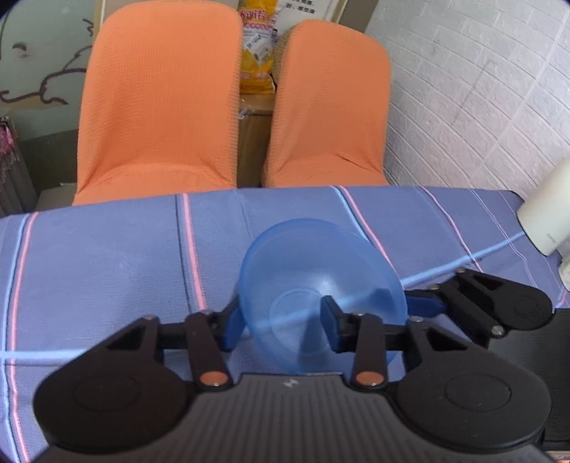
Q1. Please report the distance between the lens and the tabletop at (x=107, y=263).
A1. Roughly 14.4 centimeters.

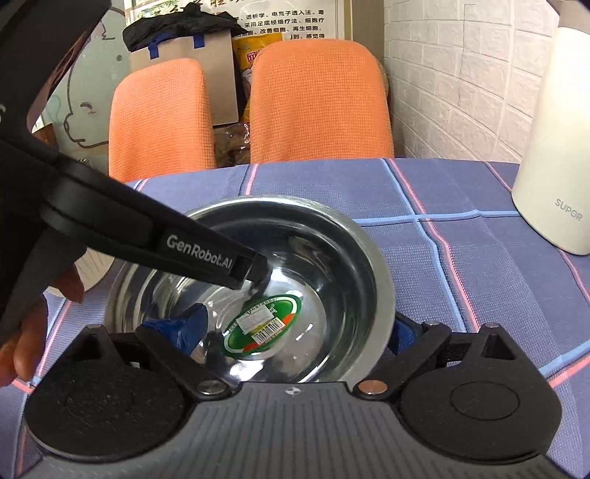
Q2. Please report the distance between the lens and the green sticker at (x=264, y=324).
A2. Roughly 14.0 centimeters.

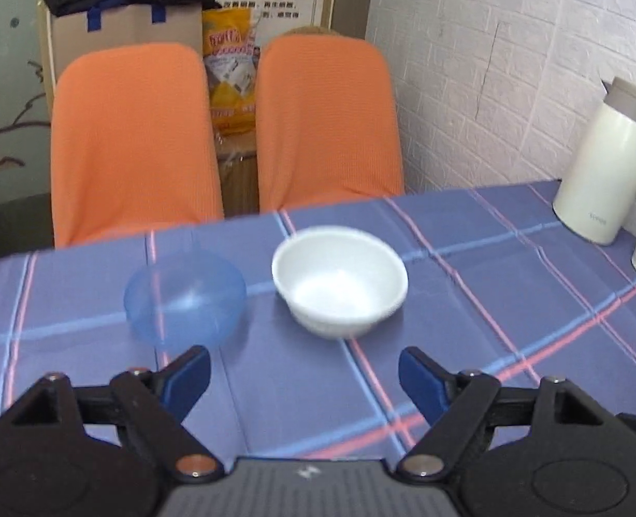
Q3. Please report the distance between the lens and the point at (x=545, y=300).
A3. Roughly 37.7 centimeters.

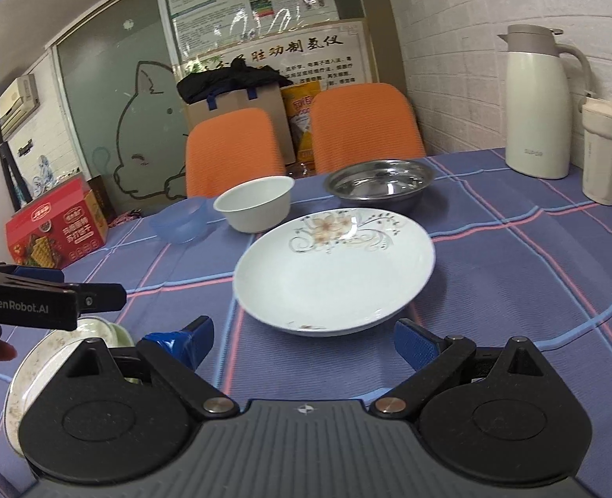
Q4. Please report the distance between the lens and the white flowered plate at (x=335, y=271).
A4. Roughly 27.4 centimeters.

